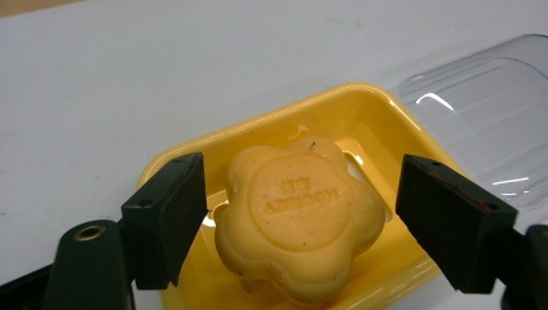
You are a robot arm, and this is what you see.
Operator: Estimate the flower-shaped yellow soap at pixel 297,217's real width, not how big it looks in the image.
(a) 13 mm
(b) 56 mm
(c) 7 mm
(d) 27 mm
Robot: (b)
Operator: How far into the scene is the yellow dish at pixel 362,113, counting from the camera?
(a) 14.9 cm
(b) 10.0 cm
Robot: (a)
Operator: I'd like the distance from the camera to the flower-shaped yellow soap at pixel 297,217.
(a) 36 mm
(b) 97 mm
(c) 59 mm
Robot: (b)
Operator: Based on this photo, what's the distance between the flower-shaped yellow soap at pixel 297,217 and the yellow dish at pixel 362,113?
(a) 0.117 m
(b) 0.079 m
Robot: (b)
